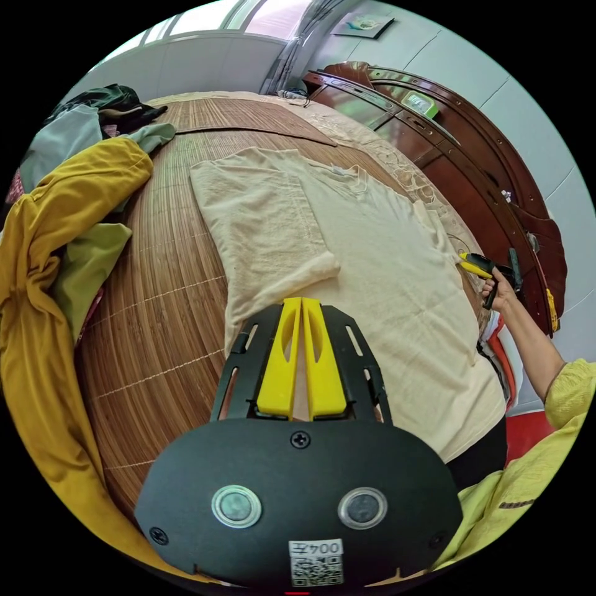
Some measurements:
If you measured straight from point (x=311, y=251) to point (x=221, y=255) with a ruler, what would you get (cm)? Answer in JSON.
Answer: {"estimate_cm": 13.9}
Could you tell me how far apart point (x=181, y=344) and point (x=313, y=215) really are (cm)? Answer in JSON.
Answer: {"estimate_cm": 30.5}
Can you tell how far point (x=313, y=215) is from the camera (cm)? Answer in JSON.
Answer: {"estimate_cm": 31.2}
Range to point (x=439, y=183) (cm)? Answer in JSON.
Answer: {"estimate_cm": 65.6}
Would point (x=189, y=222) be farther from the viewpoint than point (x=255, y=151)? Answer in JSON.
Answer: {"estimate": false}
